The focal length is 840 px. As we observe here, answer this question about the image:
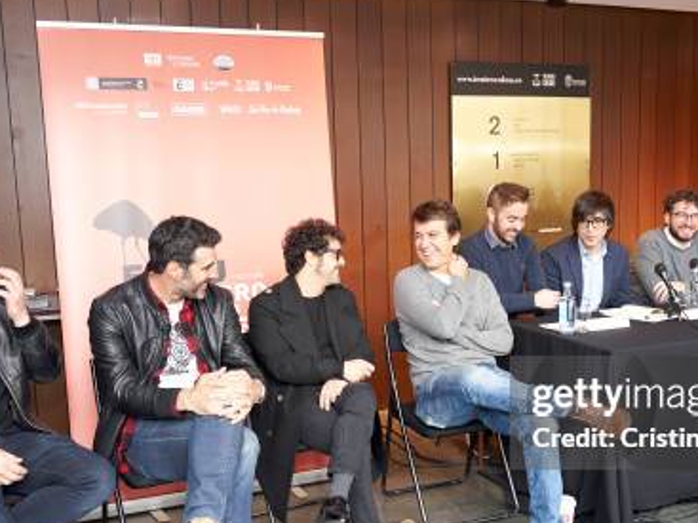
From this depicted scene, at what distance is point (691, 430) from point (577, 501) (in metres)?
0.54

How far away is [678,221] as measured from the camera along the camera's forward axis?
3891mm

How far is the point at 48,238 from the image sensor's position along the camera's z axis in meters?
4.32

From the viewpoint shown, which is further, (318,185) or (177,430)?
(318,185)

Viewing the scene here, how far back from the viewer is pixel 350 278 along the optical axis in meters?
4.93

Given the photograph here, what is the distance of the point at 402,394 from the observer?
5.21 m

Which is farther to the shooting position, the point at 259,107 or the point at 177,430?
the point at 259,107

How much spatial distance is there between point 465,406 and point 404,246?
6.35 feet

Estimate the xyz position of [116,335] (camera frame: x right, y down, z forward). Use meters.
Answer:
(-0.78, 0.25, 2.88)

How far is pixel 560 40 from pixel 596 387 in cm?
298

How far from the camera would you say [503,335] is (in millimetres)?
3303

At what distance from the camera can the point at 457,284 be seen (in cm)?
336

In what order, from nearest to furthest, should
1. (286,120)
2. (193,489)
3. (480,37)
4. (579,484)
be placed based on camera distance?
(193,489) → (579,484) → (286,120) → (480,37)

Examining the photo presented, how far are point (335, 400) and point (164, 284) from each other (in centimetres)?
72

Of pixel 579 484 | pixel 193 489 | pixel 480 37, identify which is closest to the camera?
pixel 193 489

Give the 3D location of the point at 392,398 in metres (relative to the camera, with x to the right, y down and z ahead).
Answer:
(0.18, 0.57, 3.48)

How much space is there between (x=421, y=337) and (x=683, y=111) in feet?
10.9

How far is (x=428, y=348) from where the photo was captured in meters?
3.30

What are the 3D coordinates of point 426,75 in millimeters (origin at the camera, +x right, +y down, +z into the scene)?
(463, -1099, 4964)

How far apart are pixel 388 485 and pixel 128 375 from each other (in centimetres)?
144

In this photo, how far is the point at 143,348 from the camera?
115 inches

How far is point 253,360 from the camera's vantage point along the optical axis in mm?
3141

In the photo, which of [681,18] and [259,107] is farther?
[681,18]
